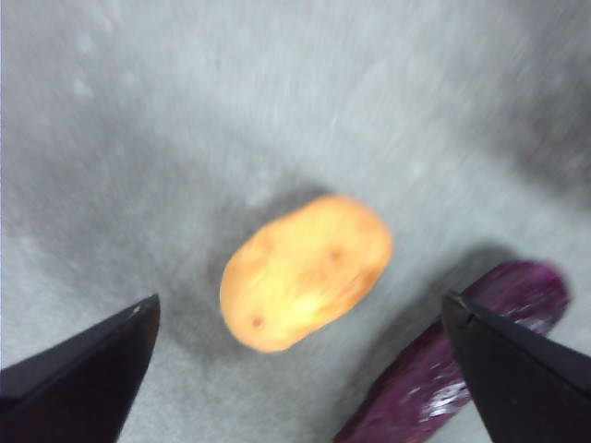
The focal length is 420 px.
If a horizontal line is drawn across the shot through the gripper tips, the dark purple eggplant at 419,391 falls below it.
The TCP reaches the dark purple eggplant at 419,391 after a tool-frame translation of 2.3 inches right, 3.1 inches down and 1.9 inches forward.
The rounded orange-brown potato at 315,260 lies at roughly 7.9 inches from the camera.
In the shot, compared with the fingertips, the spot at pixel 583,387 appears lower.
